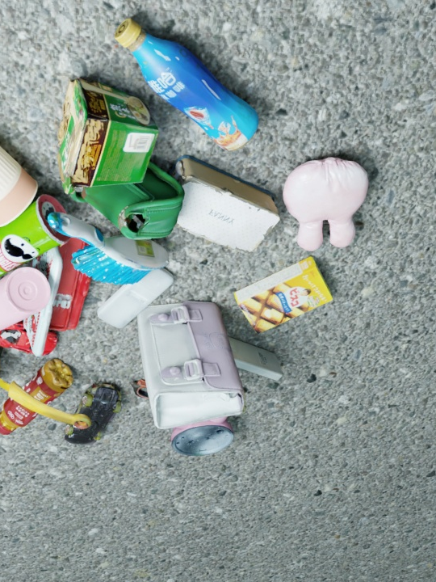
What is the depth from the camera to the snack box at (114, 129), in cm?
93.5
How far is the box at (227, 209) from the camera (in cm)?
106.4
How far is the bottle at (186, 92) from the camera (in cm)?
92.5
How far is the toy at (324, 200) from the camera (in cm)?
108.4
